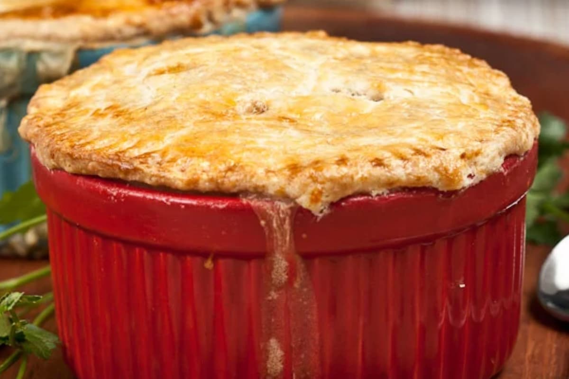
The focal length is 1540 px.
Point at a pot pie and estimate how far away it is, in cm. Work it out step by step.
Location: (282, 119)
Opposite edges: (27, 115), (537, 123)
Size in the image = sqrt((537 - 27)^2 + (123 - 115)^2) = 510 px
Physical size ≈ 11.3 cm
Distance from the camera = focal length * physical size / size in the image = 1540 * 11.3 / 510 = 34.1 cm
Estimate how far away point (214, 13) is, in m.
0.455
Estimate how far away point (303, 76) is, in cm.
36.5
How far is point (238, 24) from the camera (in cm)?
46.5
